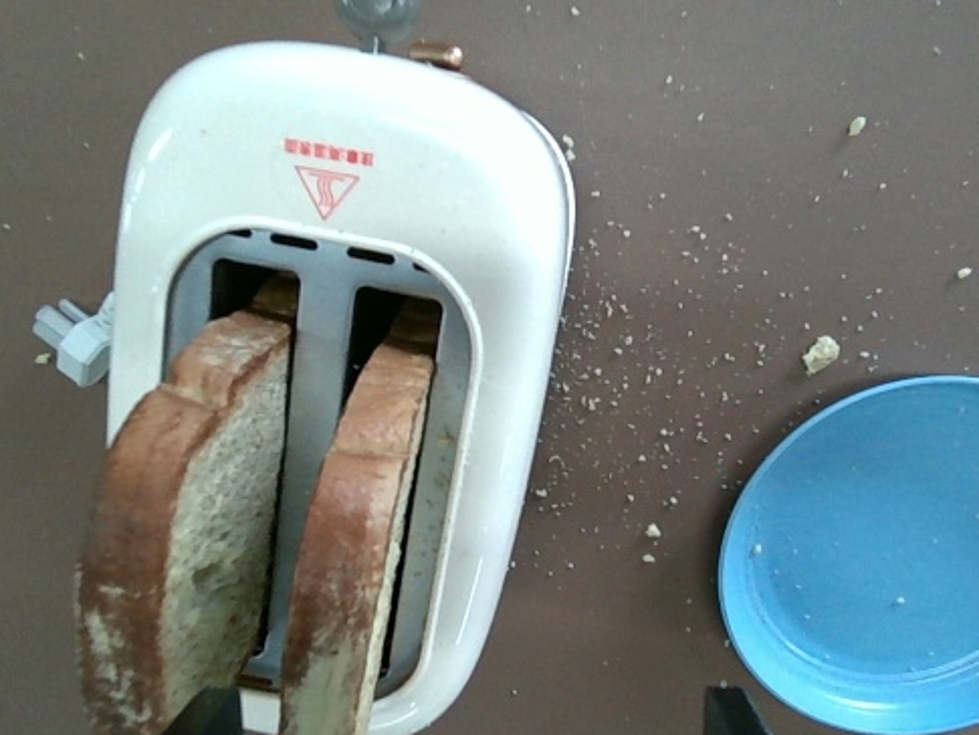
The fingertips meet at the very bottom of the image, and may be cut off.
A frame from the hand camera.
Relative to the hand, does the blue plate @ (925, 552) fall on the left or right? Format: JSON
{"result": "right"}
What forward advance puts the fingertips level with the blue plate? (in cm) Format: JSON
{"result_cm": 23.6}
